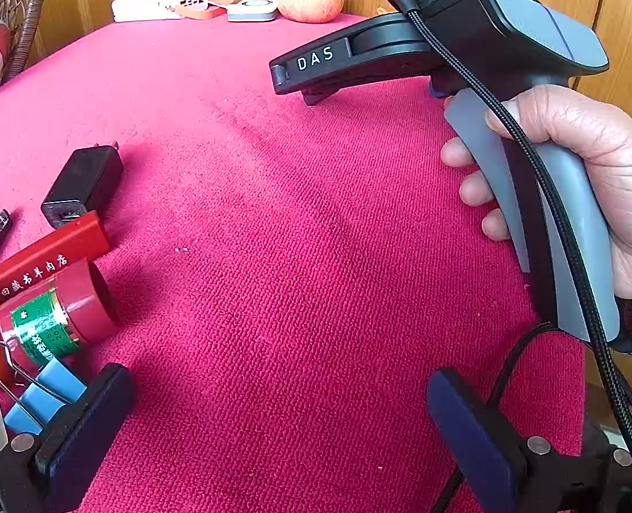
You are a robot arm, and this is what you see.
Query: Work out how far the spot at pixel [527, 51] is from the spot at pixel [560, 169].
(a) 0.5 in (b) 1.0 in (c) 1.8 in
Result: c
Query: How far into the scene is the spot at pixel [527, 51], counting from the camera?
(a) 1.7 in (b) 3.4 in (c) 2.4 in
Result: b
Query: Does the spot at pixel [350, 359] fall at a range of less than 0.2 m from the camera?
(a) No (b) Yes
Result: b
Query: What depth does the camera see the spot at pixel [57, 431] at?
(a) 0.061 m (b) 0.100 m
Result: a
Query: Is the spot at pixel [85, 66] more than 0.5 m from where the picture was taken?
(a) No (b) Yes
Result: a
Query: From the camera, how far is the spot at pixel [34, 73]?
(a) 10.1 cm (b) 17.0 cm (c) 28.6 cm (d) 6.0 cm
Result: c
